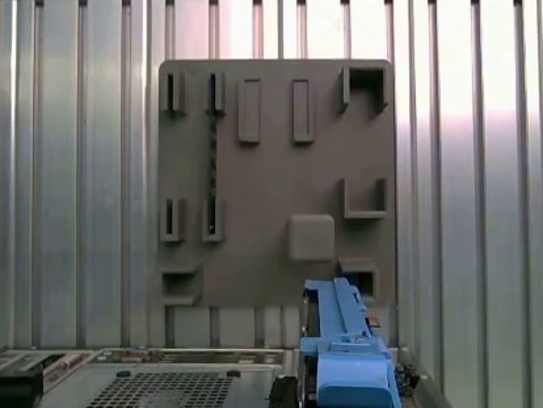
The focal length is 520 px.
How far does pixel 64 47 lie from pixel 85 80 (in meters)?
0.036

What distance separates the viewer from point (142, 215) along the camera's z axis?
47.0cm

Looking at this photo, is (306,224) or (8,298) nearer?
(306,224)

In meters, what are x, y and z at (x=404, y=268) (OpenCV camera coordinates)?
(0.118, 0.057, 0.456)

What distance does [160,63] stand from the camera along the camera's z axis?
468 mm

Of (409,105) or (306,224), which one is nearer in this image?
(306,224)

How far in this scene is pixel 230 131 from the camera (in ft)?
1.485

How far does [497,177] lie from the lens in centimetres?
45.0

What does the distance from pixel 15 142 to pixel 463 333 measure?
0.435 meters

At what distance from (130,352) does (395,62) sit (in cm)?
34.0

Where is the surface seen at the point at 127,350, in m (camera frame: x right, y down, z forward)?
(-0.121, 0.124, 0.452)

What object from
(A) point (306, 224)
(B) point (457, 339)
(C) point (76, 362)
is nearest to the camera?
(A) point (306, 224)

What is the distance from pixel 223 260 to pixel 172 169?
0.296 ft

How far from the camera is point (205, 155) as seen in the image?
0.455m

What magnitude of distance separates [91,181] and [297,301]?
21.1 centimetres

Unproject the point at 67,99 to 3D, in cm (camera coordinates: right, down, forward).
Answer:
(-18.2, -9.4, 47.4)

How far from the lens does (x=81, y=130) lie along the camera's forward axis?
0.474 m

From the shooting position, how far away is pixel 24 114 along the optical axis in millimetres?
476

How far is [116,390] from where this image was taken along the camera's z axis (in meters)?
0.366

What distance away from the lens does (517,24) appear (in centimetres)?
45.1

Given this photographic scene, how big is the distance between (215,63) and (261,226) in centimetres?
14.8

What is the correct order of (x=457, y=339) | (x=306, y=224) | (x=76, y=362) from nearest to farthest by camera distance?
(x=306, y=224)
(x=76, y=362)
(x=457, y=339)

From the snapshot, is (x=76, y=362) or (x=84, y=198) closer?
(x=76, y=362)
